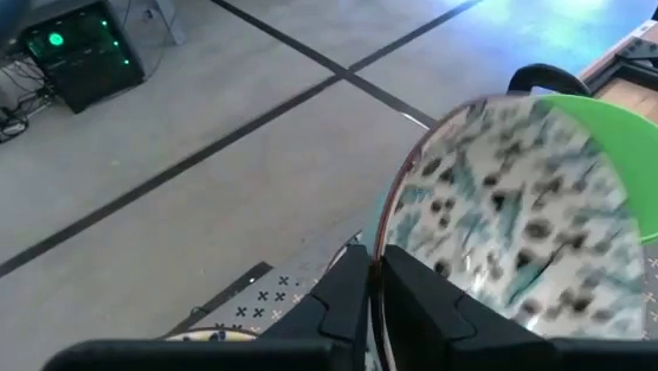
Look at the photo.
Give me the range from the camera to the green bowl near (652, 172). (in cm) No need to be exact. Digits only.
23
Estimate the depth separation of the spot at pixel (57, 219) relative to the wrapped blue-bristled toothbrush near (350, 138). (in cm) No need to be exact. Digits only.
no wrapped blue-bristled toothbrush visible
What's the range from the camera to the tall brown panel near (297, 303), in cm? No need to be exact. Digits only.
no tall brown panel visible
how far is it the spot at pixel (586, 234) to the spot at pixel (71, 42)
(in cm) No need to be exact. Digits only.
269
